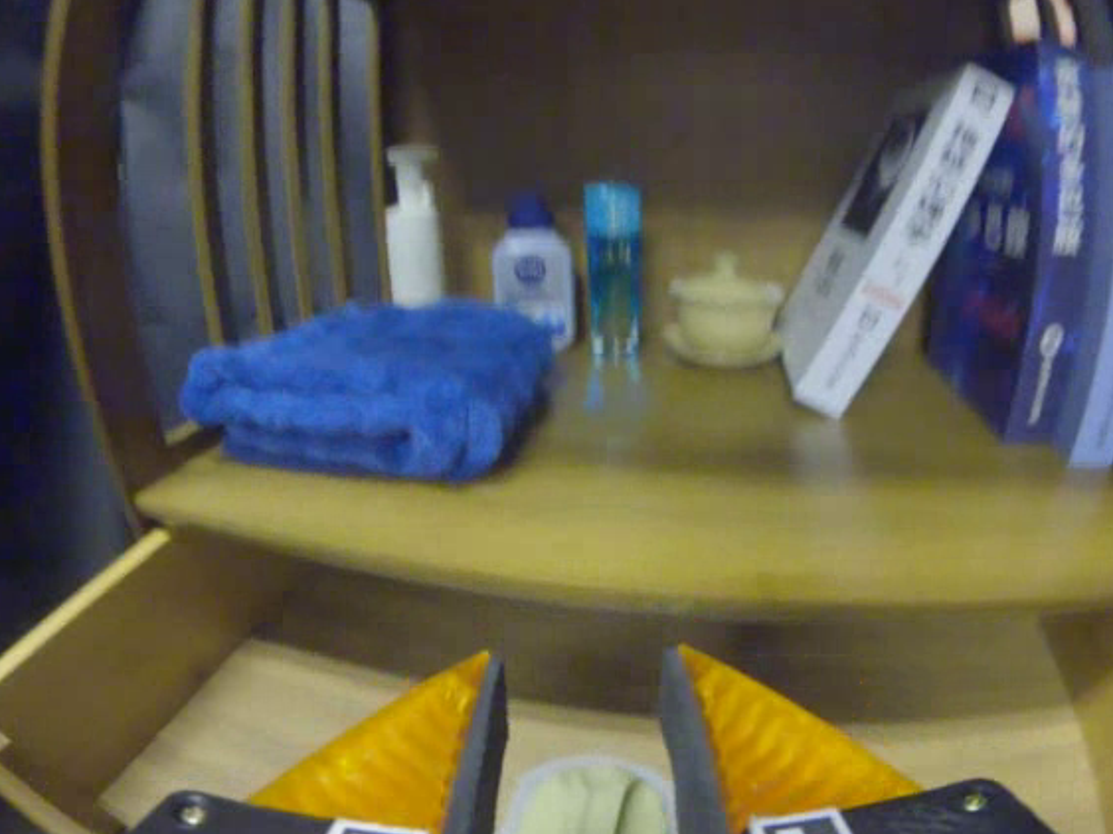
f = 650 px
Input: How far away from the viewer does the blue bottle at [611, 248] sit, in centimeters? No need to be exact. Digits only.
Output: 43
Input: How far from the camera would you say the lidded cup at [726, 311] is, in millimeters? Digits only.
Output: 408
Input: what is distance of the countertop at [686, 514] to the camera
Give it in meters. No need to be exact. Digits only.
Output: 0.27
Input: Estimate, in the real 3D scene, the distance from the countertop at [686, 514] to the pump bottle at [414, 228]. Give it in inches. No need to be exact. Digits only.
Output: 13
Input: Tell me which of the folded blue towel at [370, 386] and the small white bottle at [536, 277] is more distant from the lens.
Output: small white bottle
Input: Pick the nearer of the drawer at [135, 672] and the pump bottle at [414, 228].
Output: drawer
